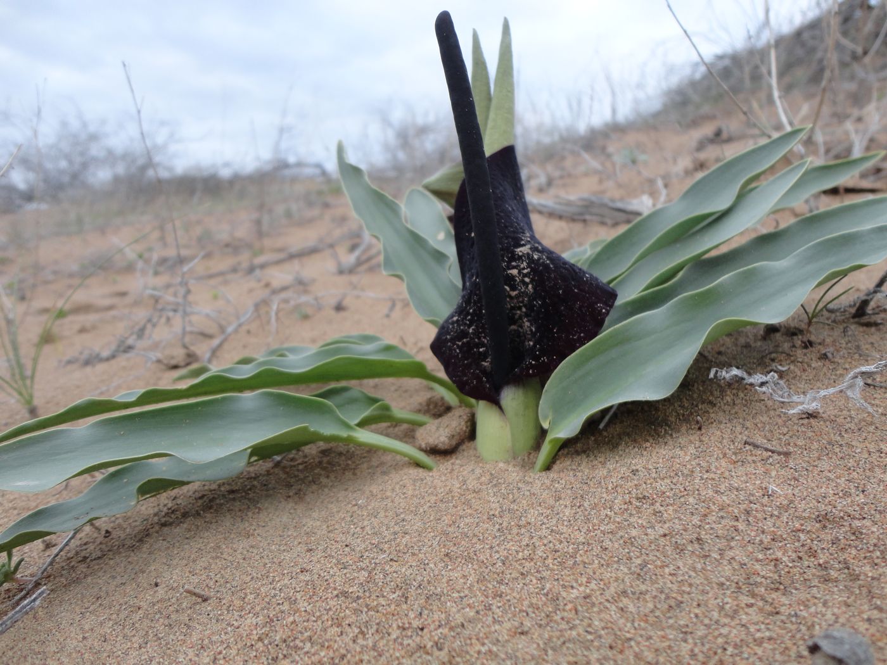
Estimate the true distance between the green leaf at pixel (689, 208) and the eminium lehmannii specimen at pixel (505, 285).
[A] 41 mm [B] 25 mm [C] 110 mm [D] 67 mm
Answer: [C]
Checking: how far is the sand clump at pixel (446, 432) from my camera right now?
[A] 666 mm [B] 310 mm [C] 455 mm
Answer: [B]
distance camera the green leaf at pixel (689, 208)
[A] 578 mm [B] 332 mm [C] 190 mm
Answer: [B]
